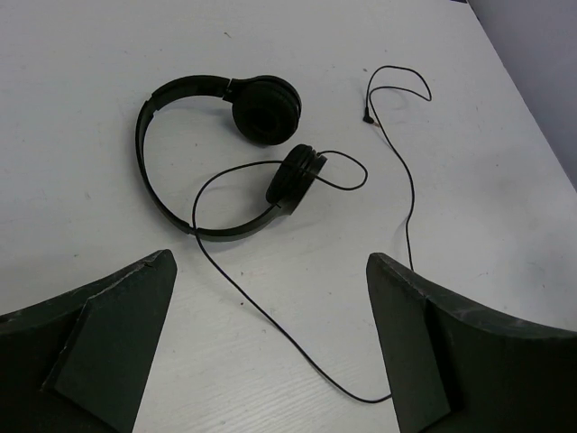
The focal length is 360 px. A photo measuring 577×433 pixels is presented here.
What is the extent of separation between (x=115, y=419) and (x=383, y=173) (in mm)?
412

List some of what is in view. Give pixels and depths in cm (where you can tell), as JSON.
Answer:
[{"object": "cord", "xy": [270, 317]}, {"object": "headphones", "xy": [266, 110], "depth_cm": 35.1}]

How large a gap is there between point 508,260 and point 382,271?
1.527 feet

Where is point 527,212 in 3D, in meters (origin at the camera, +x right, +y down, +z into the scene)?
(0.391, -0.012, 0.556)

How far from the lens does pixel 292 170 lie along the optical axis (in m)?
0.317

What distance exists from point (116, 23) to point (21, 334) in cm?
39.8

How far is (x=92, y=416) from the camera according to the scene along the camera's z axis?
0.292 feet

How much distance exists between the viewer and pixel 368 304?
0.376m

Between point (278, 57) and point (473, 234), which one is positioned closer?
point (278, 57)

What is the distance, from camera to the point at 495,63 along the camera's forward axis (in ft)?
2.259

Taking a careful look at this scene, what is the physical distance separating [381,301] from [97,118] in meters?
0.311

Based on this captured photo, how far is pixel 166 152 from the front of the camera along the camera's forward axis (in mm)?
341

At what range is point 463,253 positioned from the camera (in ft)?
1.518

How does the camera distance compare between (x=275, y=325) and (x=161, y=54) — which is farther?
(x=161, y=54)

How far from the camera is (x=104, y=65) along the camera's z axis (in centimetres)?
34.5

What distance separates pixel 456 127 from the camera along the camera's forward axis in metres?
0.557

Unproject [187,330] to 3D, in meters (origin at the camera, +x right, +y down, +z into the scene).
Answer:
(-0.078, 0.092, 0.294)

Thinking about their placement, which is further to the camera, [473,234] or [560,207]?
[560,207]
